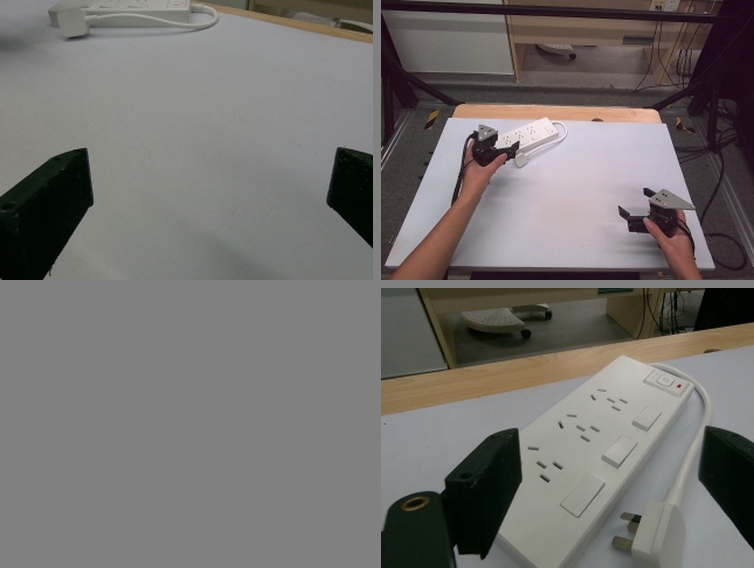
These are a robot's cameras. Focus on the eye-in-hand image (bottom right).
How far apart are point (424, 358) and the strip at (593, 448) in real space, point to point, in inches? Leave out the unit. 50.6
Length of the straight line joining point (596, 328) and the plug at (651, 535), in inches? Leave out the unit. 73.0
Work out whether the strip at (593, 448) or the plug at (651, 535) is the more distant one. strip
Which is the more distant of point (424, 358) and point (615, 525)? point (424, 358)
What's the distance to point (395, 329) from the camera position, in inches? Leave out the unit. 43.1
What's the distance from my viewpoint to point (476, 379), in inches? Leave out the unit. 12.6
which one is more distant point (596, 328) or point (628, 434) point (596, 328)
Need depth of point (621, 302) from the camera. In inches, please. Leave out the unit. 67.6
